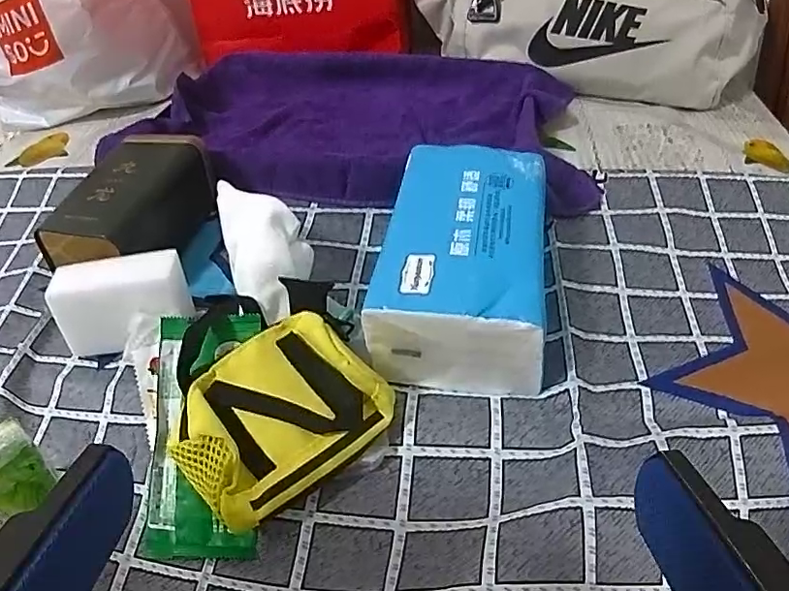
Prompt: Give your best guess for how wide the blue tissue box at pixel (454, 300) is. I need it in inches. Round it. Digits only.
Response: 3

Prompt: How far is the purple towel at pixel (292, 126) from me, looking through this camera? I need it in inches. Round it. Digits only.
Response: 21

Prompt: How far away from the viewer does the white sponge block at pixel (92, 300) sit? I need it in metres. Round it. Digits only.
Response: 0.31

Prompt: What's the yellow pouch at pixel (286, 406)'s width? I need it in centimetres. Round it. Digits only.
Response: 10

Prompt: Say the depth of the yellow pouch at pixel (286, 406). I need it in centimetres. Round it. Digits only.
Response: 27

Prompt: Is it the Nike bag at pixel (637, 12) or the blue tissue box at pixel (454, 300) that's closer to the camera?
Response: blue tissue box

